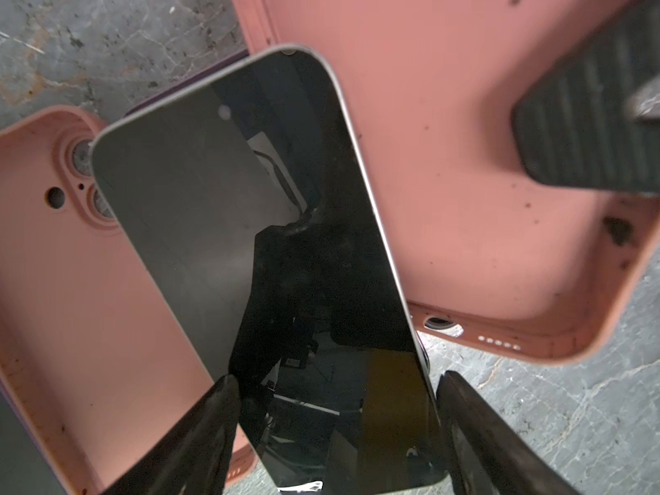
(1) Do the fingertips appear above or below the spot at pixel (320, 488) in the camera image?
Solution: above
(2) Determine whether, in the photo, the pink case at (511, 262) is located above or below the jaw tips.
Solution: above
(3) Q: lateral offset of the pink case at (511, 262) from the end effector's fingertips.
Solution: right by 1.6 in
